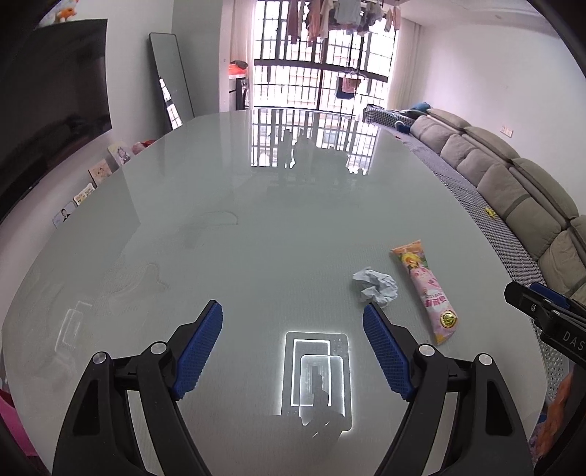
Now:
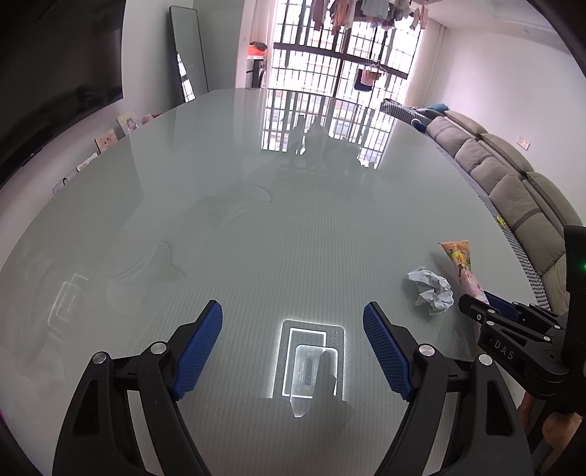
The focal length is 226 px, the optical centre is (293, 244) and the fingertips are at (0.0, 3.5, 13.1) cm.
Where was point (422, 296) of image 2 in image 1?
[364, 292]
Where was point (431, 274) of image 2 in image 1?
[372, 272]
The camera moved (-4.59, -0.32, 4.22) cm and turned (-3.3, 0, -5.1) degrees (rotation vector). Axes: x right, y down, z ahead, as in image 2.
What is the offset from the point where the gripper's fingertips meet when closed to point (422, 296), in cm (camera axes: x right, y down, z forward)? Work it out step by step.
In image 1: (364, 292)
Lens distortion: too large to triangulate
Depth by eye ≈ 16.4 cm
Right of the camera ≈ 10.9 cm
Down from the camera ≈ 4.3 cm
From the fingertips = (right, down, depth) - fingertips = (10.9, 4.3, 16.4) - (0.0, 3.5, 13.1) = (10.9, 0.8, 3.3) cm
Between the fingers? no
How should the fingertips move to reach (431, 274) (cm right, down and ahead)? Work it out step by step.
In image 1: (372, 272)
Lens distortion: too large to triangulate
Depth by eye ≈ 17.0 cm
Right of the camera ≈ 12.1 cm
Down from the camera ≈ 2.6 cm
From the fingertips = (right, down, depth) - fingertips = (12.1, 2.6, 17.0) - (0.0, 3.5, 13.1) = (12.1, -0.9, 3.9) cm
Between the fingers? no
